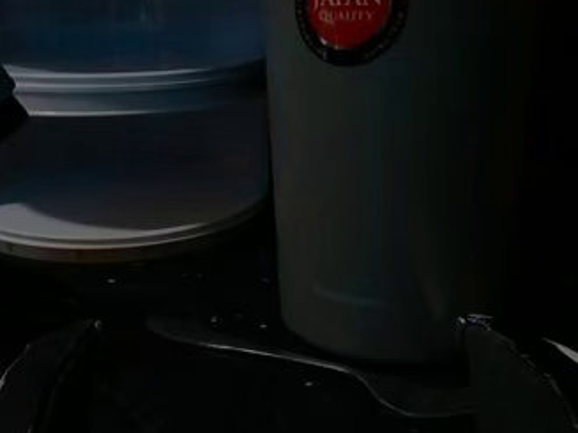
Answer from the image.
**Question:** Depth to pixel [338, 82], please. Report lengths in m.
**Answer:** 0.282 m

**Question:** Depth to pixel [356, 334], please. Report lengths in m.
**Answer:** 0.316 m

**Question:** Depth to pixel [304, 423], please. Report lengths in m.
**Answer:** 0.283 m

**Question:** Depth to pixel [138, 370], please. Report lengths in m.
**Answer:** 0.313 m

